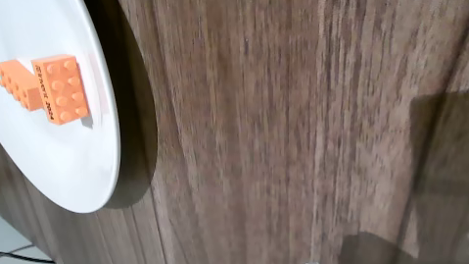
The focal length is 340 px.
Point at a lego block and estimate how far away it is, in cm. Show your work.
Position in the image: (61, 87)
Opposite edges: (53, 57), (69, 120)
Size in pixels = sqrt((69 - 53)**2 + (120 - 57)**2) = 65 px
Actual size ~ 3.4 cm
Depth = focal length * actual size / size in pixels = 340 * 3.4 / 65 = 17.8 cm
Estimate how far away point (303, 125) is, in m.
0.132
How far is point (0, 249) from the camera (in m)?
0.447
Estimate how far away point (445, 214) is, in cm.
11.3
